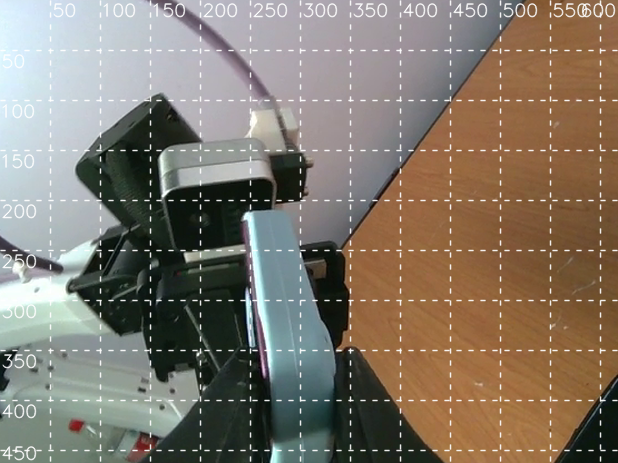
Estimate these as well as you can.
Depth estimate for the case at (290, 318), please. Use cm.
8.3 centimeters
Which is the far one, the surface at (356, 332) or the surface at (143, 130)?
the surface at (356, 332)
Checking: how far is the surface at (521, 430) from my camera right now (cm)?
35.5 centimeters
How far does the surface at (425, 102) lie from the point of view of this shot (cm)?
77.5 centimeters
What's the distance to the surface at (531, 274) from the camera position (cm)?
42.2 centimeters
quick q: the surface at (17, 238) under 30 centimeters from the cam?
no
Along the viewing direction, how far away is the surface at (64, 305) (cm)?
31.0 centimeters
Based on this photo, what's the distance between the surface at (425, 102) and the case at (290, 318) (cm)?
76.4 centimeters
